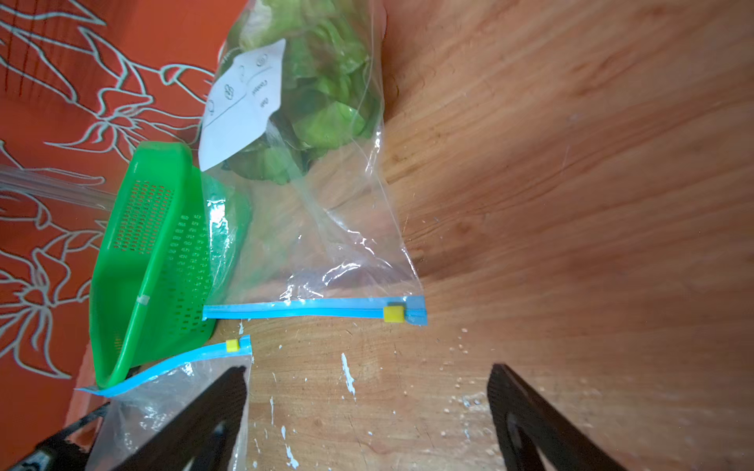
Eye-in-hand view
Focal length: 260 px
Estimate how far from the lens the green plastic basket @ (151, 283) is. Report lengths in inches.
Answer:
11.3 inches
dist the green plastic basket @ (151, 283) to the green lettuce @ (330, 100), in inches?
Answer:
10.6 inches
